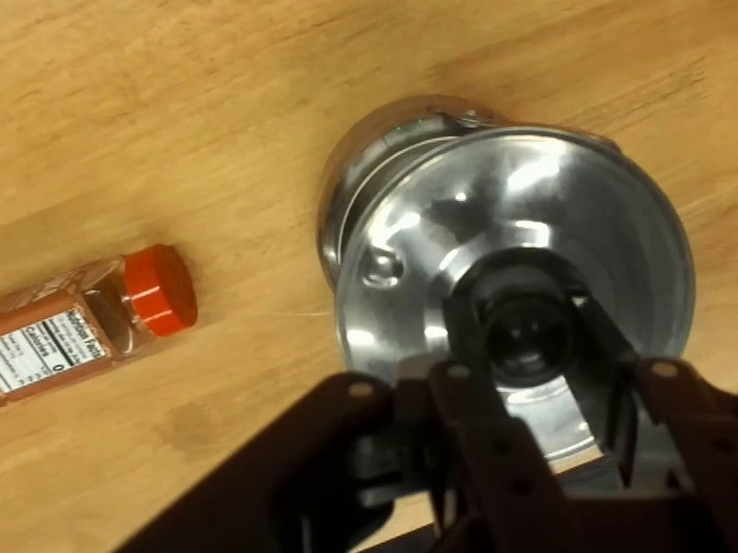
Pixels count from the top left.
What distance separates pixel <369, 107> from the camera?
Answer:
~32.7cm.
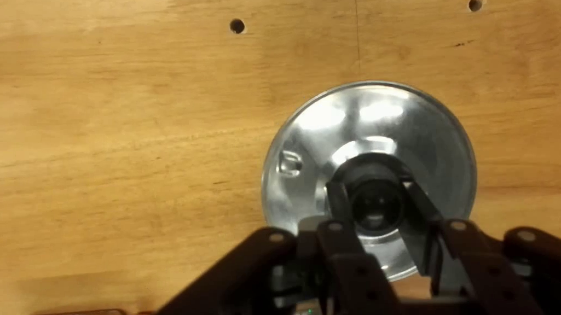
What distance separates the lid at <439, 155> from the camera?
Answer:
~16.7cm.
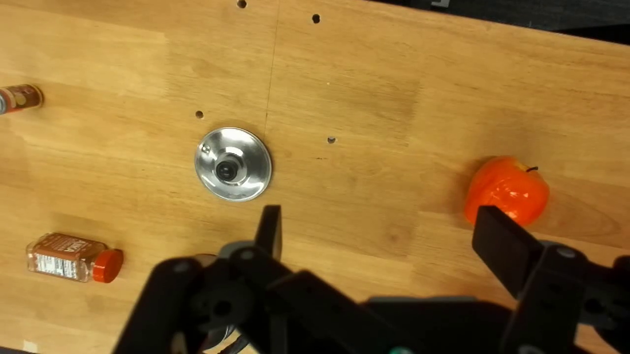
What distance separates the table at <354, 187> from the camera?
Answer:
~44.3cm.
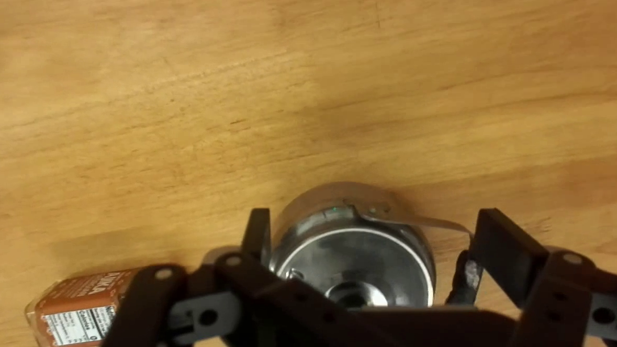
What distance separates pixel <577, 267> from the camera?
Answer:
~11.2cm.
